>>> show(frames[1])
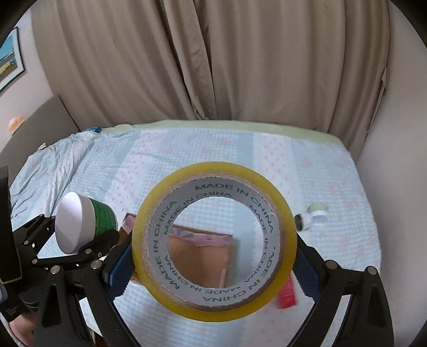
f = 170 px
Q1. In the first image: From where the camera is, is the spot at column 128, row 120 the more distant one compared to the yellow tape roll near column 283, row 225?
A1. Yes

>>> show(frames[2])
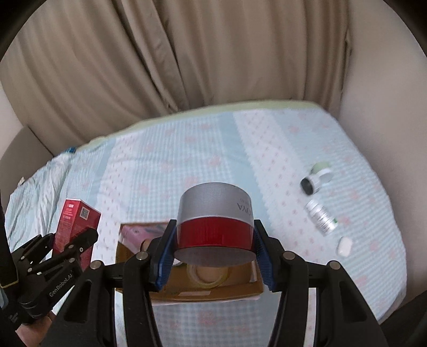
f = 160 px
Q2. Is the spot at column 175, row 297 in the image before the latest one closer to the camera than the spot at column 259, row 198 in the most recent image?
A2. Yes

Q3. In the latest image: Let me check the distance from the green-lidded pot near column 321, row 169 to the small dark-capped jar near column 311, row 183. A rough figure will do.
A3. 57 mm

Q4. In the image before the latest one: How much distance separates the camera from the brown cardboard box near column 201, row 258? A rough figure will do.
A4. 422 mm

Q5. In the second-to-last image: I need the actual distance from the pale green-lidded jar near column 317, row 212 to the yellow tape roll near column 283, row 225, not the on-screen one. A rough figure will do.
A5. 432 mm

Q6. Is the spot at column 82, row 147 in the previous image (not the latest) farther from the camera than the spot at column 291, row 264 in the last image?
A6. Yes

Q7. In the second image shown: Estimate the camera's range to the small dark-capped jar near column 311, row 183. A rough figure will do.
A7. 394 mm

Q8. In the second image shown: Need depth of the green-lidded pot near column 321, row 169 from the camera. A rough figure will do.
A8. 393 mm

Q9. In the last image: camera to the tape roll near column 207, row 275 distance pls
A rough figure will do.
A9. 318 mm

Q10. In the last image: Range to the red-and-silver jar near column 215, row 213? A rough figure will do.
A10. 92 mm

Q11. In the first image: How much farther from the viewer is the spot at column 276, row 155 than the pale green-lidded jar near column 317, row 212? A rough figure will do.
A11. 228 mm

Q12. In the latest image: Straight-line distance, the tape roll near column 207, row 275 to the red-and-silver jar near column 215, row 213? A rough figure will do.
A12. 296 mm

